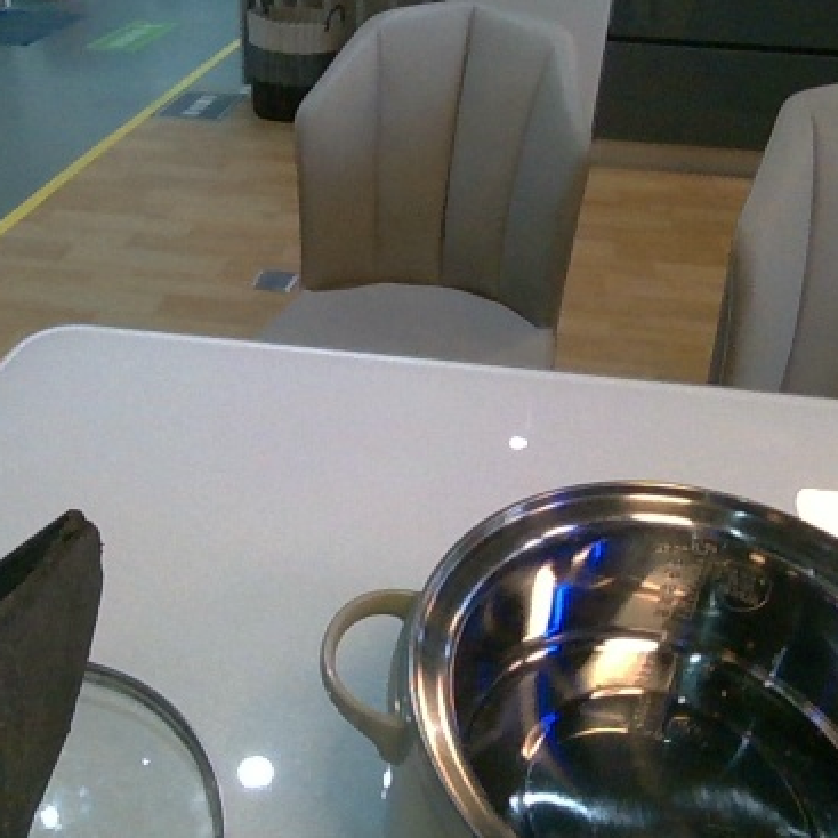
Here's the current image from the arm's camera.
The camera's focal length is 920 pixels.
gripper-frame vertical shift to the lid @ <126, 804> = Down: 34.3 centimeters.
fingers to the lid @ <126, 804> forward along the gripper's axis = 20.0 centimeters.
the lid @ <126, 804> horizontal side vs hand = Left.
